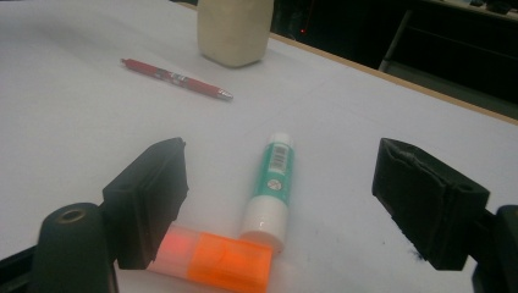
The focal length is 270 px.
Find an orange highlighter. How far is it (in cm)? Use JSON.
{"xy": [220, 261], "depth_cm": 13.1}
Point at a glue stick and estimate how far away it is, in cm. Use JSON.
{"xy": [263, 228], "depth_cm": 14.0}
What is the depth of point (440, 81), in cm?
142.9
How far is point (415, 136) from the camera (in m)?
0.29
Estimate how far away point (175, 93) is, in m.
0.29
